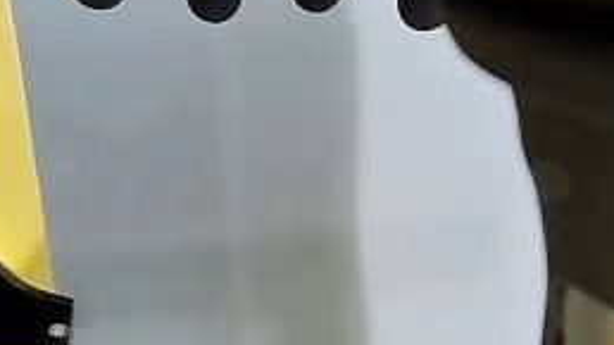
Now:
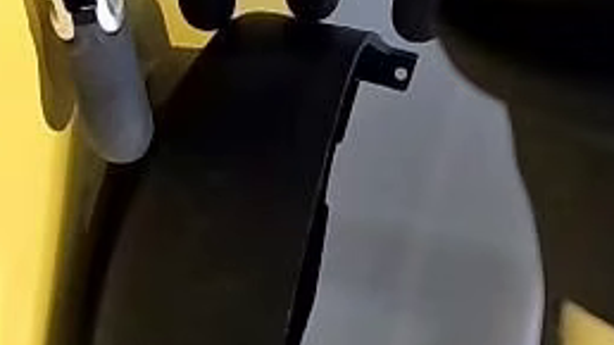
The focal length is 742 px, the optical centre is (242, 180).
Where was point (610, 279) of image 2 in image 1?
on the gripper
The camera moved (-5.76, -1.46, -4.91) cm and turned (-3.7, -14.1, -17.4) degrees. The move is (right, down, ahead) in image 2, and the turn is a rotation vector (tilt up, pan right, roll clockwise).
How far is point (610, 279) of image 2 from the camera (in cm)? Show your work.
Same point in image 1: it moves with the camera, so can't triangulate
Estimated depth ≈ 6.1 cm
